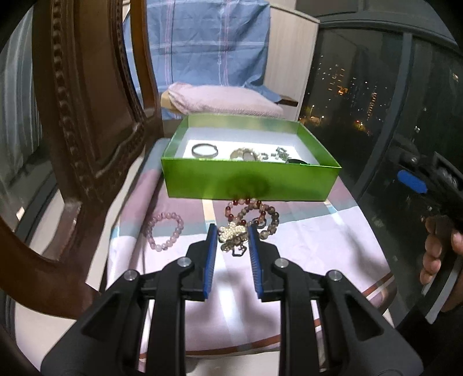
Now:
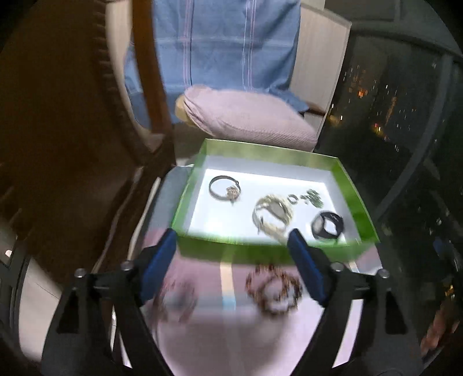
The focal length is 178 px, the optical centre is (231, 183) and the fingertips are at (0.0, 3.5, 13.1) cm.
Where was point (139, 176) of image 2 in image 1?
[137, 128]
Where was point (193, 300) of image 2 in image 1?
[179, 228]
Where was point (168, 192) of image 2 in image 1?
[158, 150]
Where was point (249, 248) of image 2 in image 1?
[227, 179]
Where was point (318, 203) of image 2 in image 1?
[287, 158]
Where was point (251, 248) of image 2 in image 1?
[228, 179]
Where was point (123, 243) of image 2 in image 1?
[122, 167]
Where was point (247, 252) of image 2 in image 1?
[226, 186]
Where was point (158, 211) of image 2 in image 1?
[150, 161]
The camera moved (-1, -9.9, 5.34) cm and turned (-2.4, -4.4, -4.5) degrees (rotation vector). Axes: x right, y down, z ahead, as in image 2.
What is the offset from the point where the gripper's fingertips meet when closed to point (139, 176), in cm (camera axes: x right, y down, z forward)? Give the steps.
Same point in image 1: (137, 128)
Lens distortion: too large to triangulate
Depth by eye ~ 19.5 cm
Right of the camera ~ -11.1 cm
Down from the camera ~ -0.8 cm
Offset = (right, down, depth) - fingertips = (-11.1, -0.8, 19.5) - (0.0, 3.5, 13.1) = (-11.1, -4.3, 6.4) cm
Between the fingers? no
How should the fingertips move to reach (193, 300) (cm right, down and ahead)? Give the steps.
Same point in image 1: (179, 228)
Lens distortion: too large to triangulate
Depth by eye ~ 18.0 cm
Right of the camera ~ -4.7 cm
Down from the camera ~ 14.3 cm
Offset = (right, down, depth) - fingertips = (-4.7, 14.3, 18.0) - (0.0, 3.5, 13.1) = (-4.7, 10.8, 4.9) cm
Between the fingers? no
